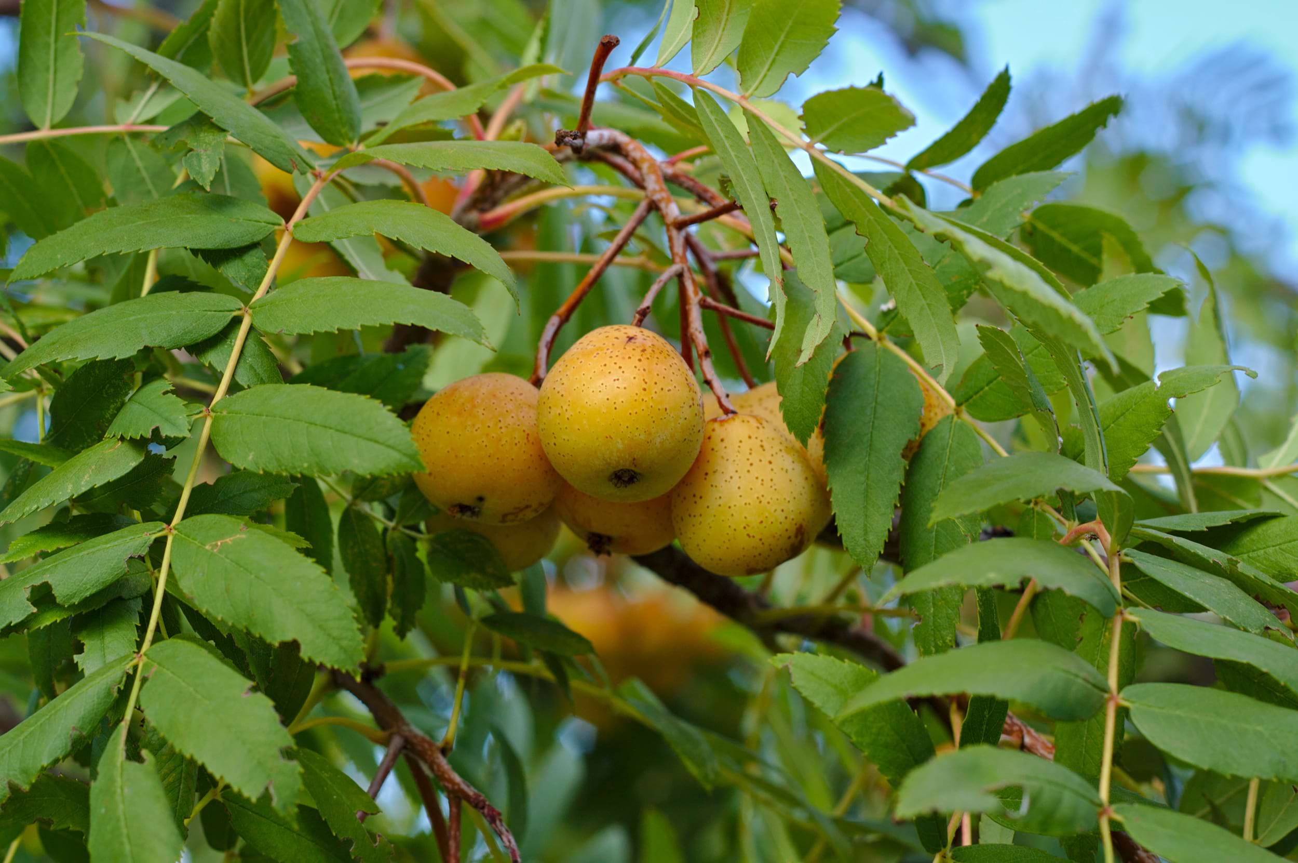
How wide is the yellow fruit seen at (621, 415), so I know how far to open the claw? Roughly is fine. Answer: Somewhere near 3 centimetres.
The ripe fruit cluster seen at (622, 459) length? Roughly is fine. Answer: About 7 centimetres.
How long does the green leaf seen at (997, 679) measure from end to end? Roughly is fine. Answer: That's around 4 centimetres.
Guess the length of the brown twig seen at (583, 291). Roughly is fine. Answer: Estimated 4 centimetres.
